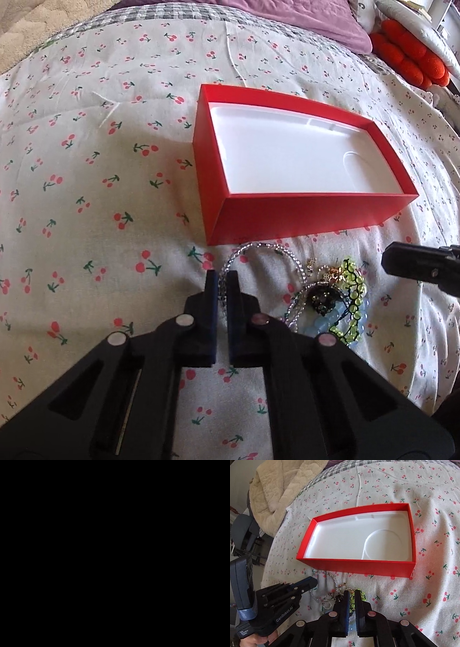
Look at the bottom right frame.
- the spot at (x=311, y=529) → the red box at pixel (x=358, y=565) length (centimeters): 12.8
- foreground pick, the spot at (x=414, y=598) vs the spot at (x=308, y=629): spot at (x=308, y=629)
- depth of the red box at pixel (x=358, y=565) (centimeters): 12.8
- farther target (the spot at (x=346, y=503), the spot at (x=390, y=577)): spot at (x=346, y=503)
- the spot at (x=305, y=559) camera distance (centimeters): 15.8
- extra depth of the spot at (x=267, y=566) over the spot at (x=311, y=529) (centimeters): 20.3
